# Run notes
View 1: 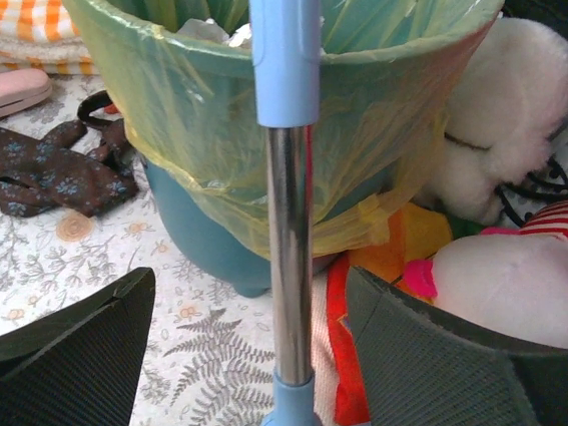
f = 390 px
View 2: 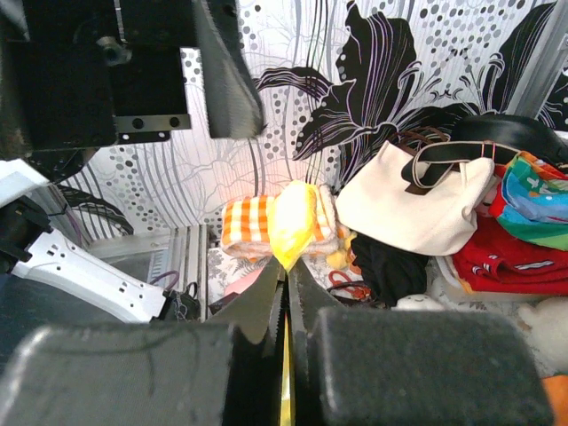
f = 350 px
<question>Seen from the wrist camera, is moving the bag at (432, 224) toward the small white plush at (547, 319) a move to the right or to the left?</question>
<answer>right</answer>
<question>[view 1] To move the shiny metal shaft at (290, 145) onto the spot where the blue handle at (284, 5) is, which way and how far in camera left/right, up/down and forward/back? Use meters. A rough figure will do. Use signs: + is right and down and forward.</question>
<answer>0.00, -0.04, -0.02</answer>
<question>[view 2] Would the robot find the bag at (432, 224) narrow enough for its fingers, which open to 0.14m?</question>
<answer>nope</answer>
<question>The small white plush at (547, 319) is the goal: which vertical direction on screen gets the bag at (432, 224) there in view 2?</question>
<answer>down</answer>
